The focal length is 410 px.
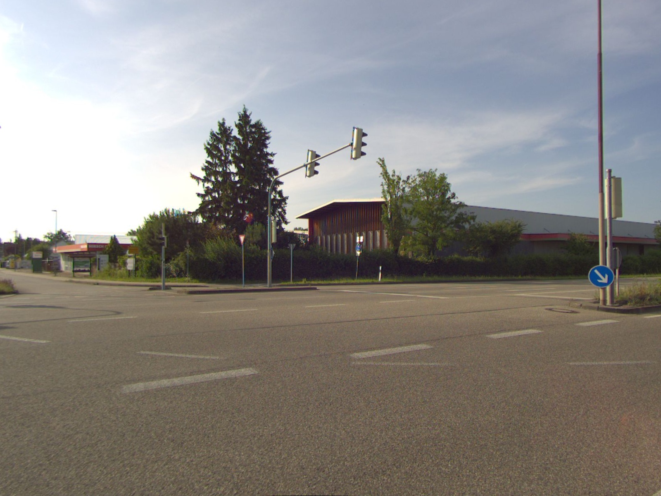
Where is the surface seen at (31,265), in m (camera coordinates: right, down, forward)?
(-54.10, 3.05, 71.10)

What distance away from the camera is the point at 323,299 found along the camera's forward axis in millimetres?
13481

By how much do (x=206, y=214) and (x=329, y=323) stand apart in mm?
33875

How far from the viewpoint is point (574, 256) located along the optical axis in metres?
54.8

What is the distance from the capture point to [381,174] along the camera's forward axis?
4062cm

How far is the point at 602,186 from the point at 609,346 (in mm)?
7129

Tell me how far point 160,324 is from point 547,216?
7317 centimetres

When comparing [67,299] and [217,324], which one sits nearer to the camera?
[217,324]

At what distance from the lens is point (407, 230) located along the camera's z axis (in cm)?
4366

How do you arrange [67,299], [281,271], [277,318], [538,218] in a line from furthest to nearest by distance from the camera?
1. [538,218]
2. [281,271]
3. [67,299]
4. [277,318]

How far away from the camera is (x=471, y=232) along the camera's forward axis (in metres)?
43.2

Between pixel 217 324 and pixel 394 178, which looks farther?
pixel 394 178

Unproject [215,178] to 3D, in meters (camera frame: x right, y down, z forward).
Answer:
(-10.96, -6.36, 38.36)

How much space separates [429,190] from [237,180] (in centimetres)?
1976

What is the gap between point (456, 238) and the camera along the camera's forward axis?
163 ft

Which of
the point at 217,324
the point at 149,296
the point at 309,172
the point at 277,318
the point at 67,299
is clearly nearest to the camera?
the point at 217,324

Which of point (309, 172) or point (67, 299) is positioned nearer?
point (67, 299)

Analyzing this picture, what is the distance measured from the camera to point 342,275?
31.1 m

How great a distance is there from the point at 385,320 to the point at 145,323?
4734 mm

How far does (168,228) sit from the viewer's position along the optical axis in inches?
1306

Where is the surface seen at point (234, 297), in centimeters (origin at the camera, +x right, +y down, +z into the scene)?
(-338, 168, 1415)

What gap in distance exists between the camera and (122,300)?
1330 cm

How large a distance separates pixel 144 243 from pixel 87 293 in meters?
25.7
